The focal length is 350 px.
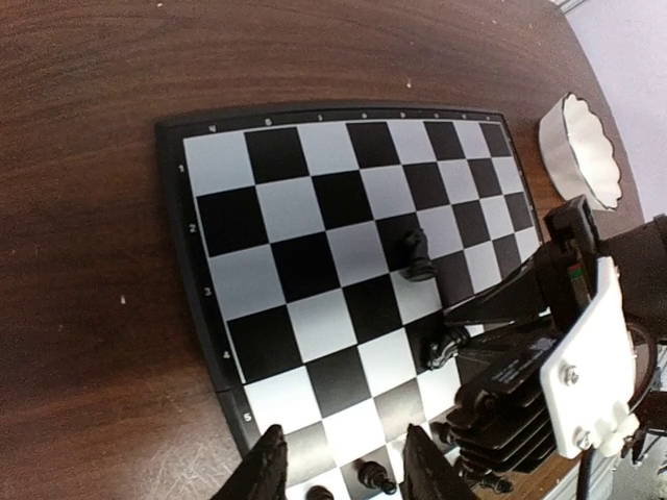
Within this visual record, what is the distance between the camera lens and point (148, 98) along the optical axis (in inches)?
6.69

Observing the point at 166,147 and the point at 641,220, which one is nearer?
the point at 166,147

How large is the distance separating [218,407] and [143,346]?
0.05 metres

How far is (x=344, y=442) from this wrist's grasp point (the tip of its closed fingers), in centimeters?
9.5

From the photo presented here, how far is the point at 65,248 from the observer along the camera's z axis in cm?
14.3

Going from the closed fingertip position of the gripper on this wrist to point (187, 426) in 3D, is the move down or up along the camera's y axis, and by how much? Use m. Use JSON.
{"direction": "down", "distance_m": 0.034}

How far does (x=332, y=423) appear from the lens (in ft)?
0.57

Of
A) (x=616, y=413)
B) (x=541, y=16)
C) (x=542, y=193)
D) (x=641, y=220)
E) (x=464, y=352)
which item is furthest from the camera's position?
(x=641, y=220)

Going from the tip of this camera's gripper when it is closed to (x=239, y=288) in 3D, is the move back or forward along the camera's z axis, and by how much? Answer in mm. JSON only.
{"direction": "forward", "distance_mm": 72}

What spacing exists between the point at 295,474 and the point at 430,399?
0.306 ft

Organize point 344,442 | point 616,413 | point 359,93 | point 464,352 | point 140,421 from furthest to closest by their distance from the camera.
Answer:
point 359,93, point 464,352, point 344,442, point 140,421, point 616,413

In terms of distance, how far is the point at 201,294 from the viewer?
15.7 cm

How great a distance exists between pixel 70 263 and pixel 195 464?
12.4 cm

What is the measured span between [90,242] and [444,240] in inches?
8.25

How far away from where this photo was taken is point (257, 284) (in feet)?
0.56

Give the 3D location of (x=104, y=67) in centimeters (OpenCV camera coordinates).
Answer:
(-14.7, -11.9, 15.9)

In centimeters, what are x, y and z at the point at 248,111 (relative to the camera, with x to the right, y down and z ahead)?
(-5.3, -8.2, 17.9)

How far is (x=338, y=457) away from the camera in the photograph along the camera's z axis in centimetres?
17.3

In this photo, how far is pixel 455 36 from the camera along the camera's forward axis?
0.30 m

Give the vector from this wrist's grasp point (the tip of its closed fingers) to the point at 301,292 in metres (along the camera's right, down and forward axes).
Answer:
(-0.022, -0.037, 0.085)

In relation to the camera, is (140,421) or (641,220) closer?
(140,421)

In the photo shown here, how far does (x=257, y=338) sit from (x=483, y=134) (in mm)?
229

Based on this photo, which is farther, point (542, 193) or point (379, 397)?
point (542, 193)

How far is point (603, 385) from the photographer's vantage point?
0.299 ft

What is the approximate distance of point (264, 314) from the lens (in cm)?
16.8

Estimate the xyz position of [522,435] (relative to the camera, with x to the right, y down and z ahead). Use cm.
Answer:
(5.1, 5.0, 8.2)

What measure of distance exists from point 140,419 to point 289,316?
0.321ft
